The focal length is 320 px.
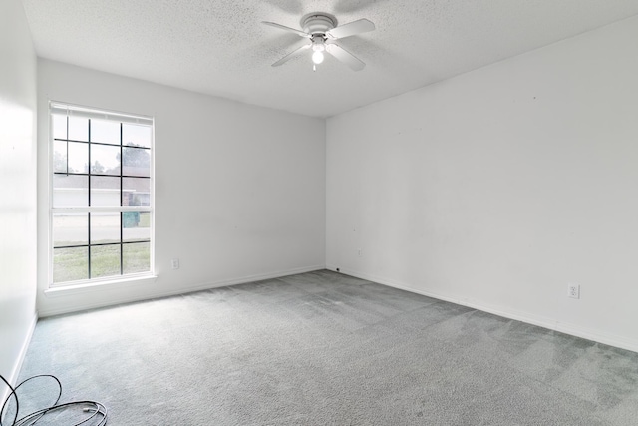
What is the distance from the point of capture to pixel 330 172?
17.4 feet

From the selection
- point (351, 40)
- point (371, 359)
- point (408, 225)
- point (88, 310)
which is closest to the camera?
point (371, 359)

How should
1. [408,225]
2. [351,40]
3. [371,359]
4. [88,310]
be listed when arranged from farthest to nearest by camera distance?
1. [408,225]
2. [88,310]
3. [351,40]
4. [371,359]

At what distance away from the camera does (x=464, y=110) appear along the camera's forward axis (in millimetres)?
3500

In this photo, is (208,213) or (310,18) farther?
(208,213)

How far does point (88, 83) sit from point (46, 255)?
5.90 feet

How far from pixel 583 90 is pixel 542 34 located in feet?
1.90

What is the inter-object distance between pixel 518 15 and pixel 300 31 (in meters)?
1.64

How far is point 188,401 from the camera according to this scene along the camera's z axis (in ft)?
6.04

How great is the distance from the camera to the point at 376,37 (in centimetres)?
271

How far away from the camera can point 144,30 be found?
259cm

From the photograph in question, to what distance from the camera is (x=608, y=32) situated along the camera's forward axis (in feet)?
8.35

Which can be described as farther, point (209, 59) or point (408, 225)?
point (408, 225)

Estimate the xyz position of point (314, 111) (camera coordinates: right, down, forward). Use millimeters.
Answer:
(-69, -1557, 4906)

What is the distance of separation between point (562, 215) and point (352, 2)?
8.14ft

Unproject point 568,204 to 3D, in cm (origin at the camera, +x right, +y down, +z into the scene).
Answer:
(216, -8, 277)

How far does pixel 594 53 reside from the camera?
2617 millimetres

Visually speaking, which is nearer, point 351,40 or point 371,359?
point 371,359

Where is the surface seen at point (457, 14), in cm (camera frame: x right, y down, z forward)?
(103, -147, 238)

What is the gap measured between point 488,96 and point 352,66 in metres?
1.51

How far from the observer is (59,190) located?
10.8 ft

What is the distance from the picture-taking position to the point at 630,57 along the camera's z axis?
8.05ft

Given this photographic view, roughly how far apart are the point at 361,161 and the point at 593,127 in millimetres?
2678
